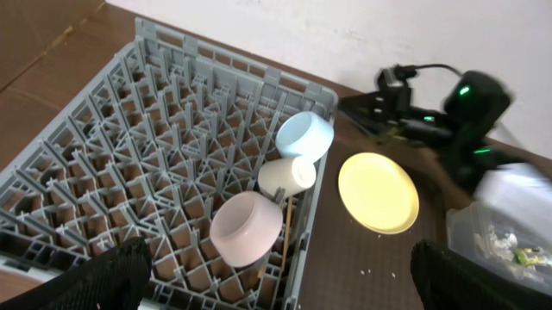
To grasp the cup located at (246, 225), the gripper must open about 10.7 cm.
Seen from the camera, the cup located at (246, 225) lies at a depth of 39.5 cm.
